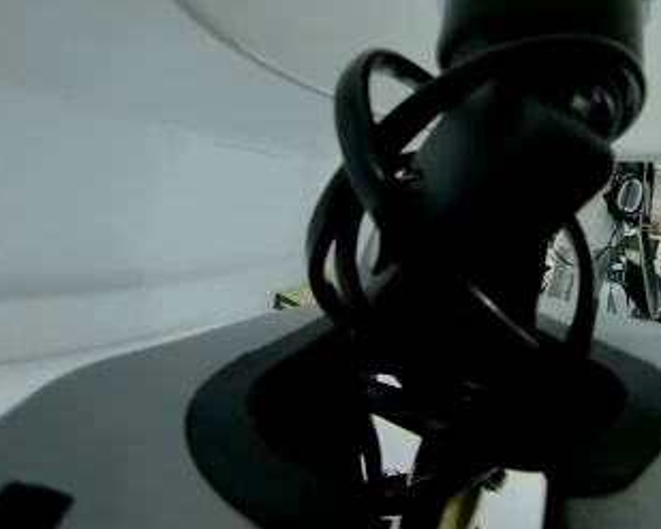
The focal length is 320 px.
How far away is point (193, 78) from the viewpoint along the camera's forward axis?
39.9cm

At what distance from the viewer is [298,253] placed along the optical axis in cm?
68.2

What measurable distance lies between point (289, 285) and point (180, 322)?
0.759 feet

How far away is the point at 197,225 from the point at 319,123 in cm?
31.3

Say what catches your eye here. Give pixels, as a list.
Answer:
- black cord [347, 247]

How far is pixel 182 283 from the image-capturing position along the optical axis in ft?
1.612

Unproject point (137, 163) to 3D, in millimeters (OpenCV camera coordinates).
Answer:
(-245, -107, 390)

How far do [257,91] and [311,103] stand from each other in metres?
0.136

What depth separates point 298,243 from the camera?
672 millimetres

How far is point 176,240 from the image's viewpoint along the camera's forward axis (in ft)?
1.535

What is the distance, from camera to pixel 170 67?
369 millimetres

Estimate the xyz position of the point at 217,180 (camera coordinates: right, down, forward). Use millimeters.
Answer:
(-174, -116, 490)

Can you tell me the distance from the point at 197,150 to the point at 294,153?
197 millimetres

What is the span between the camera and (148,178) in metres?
0.408

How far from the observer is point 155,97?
37.2cm
